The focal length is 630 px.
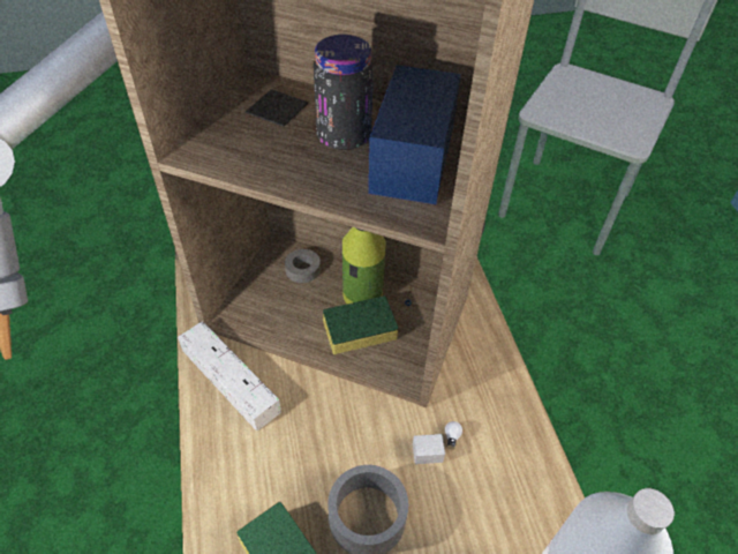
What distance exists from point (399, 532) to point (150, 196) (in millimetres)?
2070

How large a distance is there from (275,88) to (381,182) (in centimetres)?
24.5

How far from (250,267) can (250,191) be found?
358 millimetres

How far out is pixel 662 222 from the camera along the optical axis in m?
2.463

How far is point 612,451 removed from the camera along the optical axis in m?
1.830

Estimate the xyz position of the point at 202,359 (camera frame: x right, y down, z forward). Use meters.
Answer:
(-0.234, 0.116, 0.884)

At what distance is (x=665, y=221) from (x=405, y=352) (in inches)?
75.86

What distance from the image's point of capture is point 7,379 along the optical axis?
194.3 centimetres

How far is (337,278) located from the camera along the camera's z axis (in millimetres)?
1020

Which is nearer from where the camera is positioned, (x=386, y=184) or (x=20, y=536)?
(x=386, y=184)

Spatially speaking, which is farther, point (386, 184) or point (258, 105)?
point (258, 105)

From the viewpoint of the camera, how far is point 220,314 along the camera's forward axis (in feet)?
3.175

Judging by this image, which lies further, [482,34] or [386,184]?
[386,184]

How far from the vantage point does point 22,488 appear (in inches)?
67.79

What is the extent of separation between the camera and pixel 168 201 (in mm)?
758

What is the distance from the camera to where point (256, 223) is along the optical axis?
101.6 cm

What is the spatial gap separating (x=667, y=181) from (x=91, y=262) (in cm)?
229.6

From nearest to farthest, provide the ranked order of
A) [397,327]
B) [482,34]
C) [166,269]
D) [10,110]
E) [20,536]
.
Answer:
[482,34]
[10,110]
[397,327]
[20,536]
[166,269]

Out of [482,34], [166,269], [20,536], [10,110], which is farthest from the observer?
[166,269]

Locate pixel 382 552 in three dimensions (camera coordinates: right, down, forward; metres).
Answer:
(0.016, 0.326, 0.746)

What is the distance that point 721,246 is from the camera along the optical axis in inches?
93.86

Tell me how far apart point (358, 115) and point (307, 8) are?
0.527 feet

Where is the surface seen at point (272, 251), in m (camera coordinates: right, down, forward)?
(-0.162, -0.044, 1.057)
